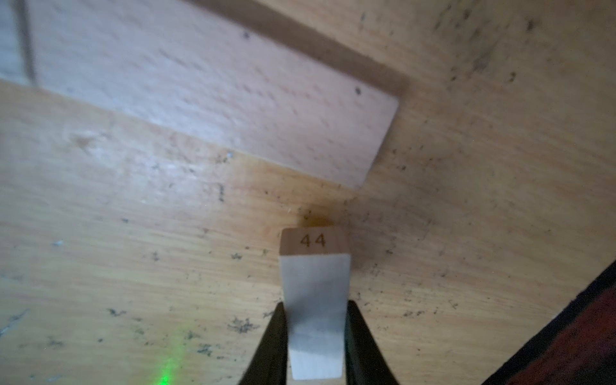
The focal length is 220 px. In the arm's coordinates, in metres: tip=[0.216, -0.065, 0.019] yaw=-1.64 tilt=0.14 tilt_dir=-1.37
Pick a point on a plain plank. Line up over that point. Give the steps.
Plain plank: pixel (157, 60)
Where the gripper would land: (310, 314)
Error right in the picture ≈ -0.040 m
Error up in the picture ≈ 0.090 m
Picture right, in the arm's axes = (cos(yaw), sin(yaw)) = (cos(-1.64), sin(-1.64)) = (-0.069, -0.998)
Picture up, in the arm's axes = (-sin(yaw), cos(yaw)) = (0.998, -0.069)
Move = error right * picture right + error up * picture up = -0.040 * (-0.069, -0.998) + 0.090 * (0.998, -0.069) = (0.093, 0.034) m
New position = tip + move = (0.216, -0.065) + (0.093, 0.034) = (0.309, -0.031) m
Length of the move = sqrt(0.093^2 + 0.034^2) = 0.099 m
Lined up to begin with (within 0.02 m)? 0.099 >= 0.02, so no
